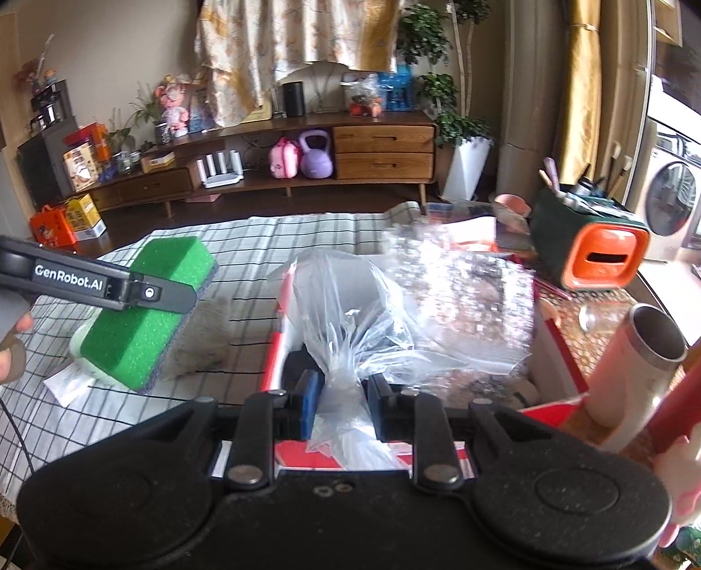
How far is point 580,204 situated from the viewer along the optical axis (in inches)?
15.90

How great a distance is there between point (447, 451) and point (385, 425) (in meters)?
0.03

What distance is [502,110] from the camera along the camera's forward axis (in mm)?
1506

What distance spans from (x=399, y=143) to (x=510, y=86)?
0.68m

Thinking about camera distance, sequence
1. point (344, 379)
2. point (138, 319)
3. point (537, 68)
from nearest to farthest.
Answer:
point (344, 379)
point (138, 319)
point (537, 68)

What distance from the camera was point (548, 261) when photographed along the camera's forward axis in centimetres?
47.7

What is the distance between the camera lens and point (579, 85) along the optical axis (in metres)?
1.00

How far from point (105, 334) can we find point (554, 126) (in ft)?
5.90

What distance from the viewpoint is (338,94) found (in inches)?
67.64

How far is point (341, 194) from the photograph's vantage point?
6.241 feet

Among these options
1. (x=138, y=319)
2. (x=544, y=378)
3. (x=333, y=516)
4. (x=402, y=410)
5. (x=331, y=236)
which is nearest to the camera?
(x=333, y=516)

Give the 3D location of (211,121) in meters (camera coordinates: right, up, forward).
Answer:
(-0.836, 1.003, 1.727)

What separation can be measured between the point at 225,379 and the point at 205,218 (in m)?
1.69

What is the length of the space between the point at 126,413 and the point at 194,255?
29.8 centimetres

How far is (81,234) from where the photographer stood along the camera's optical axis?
179.0 centimetres

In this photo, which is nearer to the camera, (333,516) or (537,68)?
(333,516)

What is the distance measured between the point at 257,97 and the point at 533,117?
144.8 centimetres

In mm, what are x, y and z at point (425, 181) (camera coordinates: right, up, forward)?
(393, 547, 1678)

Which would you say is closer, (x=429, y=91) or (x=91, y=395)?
(x=91, y=395)

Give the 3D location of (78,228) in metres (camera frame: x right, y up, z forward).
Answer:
(-1.925, 0.427, 1.756)

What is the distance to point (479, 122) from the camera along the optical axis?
1502 millimetres

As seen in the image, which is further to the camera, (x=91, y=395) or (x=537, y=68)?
(x=537, y=68)

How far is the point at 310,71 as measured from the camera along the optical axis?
161.8 centimetres
